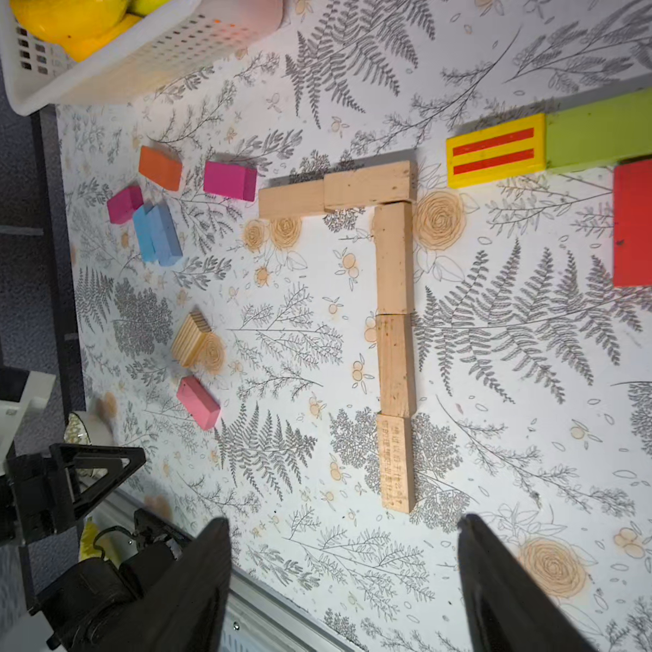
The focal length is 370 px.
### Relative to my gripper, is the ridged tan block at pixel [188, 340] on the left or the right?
left

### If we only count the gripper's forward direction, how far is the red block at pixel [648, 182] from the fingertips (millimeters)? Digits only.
140

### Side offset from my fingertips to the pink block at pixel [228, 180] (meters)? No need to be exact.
0.11 left

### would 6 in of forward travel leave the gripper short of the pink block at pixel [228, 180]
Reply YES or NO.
YES

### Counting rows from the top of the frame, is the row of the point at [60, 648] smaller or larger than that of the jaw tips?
larger

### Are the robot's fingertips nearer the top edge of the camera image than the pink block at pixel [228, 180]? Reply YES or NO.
NO

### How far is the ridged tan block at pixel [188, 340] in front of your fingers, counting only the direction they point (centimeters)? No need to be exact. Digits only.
31

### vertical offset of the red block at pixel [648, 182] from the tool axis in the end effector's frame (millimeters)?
67 up

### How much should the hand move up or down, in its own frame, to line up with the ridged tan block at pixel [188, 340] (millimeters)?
113 down

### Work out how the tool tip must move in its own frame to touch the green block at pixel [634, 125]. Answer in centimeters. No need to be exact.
15 right; 9 up; 15 forward

